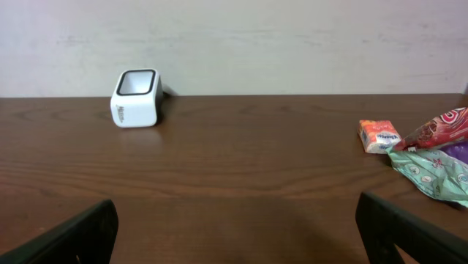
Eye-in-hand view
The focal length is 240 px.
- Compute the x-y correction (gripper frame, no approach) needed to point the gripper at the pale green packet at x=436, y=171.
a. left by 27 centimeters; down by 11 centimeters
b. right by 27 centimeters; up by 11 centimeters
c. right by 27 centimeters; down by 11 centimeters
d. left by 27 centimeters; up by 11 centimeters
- c. right by 27 centimeters; down by 11 centimeters
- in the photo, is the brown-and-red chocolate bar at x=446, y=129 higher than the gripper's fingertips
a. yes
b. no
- a. yes
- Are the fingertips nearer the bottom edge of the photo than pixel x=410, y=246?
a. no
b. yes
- a. no
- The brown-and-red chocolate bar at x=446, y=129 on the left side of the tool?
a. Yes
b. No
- b. No
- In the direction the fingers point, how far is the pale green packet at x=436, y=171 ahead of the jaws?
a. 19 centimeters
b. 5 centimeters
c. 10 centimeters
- a. 19 centimeters
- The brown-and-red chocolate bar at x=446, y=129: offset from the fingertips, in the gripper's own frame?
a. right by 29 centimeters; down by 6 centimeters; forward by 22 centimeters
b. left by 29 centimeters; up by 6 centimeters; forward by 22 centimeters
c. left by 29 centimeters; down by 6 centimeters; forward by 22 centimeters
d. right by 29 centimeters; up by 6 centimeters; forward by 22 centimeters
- a. right by 29 centimeters; down by 6 centimeters; forward by 22 centimeters
